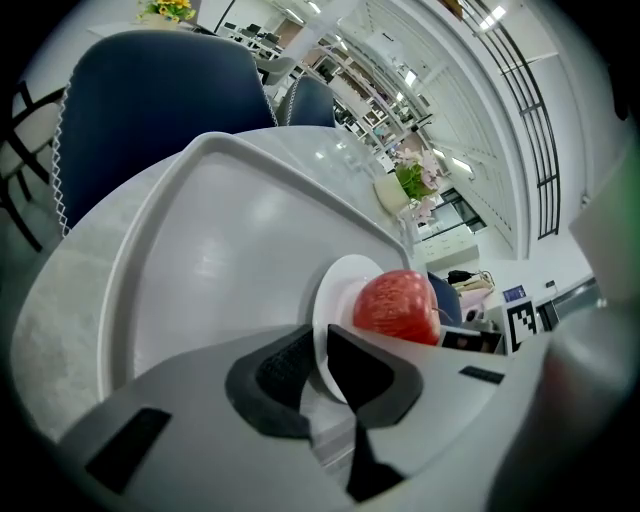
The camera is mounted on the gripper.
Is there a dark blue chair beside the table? Yes, a dark blue chair stands beside the table.
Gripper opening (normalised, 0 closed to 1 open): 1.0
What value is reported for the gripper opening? 1.0 (normalised)
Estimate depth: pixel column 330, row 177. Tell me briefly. Close to 26.7 cm.
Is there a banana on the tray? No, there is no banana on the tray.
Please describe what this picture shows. The picture shows a gripper over a light grey tray on a round table, with a red apple and a small white plate near its jaws, and dark blue chairs, potted flowers and a bright indoor space beyond.
